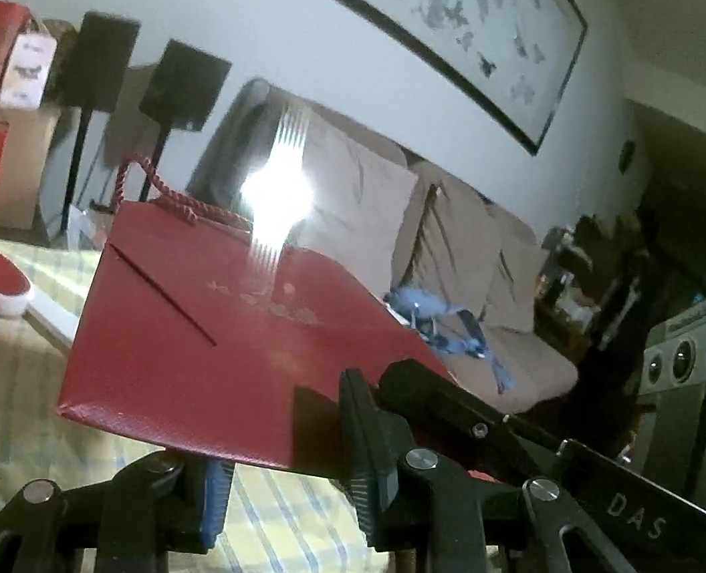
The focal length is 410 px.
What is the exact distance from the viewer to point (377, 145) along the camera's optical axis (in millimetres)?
1396

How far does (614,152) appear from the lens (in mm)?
2864

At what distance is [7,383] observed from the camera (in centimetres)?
23.4

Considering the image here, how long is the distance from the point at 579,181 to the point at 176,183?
2.78m

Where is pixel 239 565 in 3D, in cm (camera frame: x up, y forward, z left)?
(-18.9, 22.3, 6.8)

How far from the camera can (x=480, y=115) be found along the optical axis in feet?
5.95

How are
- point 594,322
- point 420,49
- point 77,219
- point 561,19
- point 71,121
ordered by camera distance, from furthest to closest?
point 594,322, point 561,19, point 420,49, point 71,121, point 77,219

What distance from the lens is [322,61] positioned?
128.0 centimetres

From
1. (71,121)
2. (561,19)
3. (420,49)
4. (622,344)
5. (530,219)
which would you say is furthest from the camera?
(622,344)

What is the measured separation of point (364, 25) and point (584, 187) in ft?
7.70

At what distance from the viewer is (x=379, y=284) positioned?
1.37 m

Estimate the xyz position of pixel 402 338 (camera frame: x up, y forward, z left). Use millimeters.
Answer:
(-24, 190, -23)

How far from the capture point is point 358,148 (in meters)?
1.27

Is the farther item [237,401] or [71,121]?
[71,121]

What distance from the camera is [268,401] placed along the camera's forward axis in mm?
113

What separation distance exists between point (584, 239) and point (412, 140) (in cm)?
205.3

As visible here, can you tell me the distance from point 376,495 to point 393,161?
1457 mm

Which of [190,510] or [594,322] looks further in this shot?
[594,322]

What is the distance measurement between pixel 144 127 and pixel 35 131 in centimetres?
51.5

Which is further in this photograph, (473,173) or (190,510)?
(473,173)

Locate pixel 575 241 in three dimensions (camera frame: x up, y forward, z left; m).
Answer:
(0.320, 2.759, -1.681)

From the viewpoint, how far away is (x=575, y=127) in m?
2.34

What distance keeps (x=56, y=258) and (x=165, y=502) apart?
46.0 centimetres
